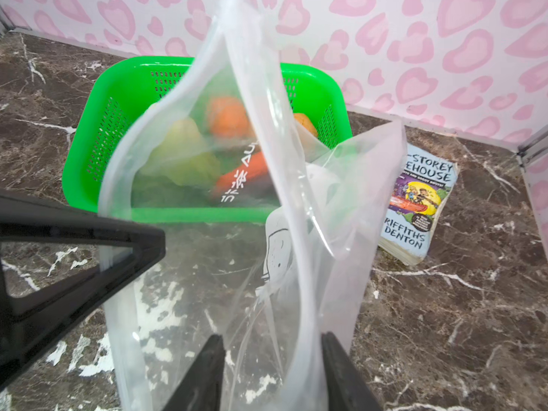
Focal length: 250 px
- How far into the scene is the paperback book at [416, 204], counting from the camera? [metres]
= 0.414
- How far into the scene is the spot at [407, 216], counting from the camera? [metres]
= 0.403
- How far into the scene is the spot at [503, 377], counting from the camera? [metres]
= 0.345
